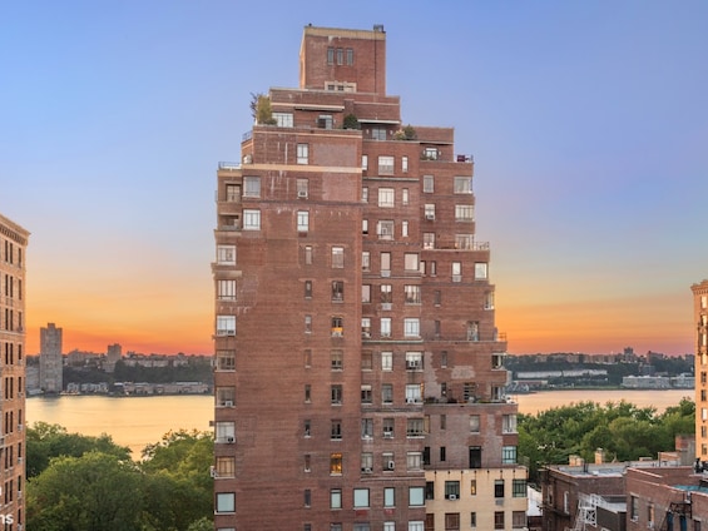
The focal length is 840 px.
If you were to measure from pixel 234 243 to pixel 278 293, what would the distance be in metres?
5.69

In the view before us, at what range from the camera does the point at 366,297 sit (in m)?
75.7

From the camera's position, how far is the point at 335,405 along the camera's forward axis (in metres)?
71.8

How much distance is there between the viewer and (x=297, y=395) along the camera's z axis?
7103cm

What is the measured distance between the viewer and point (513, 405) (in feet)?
257

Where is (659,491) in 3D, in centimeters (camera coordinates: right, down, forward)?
(2151, 1591, 5879)

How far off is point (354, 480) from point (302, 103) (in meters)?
34.2

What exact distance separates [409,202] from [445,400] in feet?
61.9

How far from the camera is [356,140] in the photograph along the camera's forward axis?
73875 millimetres

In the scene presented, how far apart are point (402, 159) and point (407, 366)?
1910 centimetres

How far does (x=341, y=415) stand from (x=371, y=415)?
2.81 m

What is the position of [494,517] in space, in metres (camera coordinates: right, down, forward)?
(12.74, 22.92, 75.93)

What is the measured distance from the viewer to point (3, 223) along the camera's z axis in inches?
3085

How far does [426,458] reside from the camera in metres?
77.0

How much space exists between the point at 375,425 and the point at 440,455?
836 cm

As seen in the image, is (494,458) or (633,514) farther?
(494,458)

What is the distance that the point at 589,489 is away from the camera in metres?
77.3

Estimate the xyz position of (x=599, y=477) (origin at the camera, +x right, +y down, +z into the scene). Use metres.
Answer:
(22.84, 19.76, 77.76)

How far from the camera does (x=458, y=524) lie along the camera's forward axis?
75265 mm

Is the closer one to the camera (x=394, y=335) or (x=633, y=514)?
(x=633, y=514)
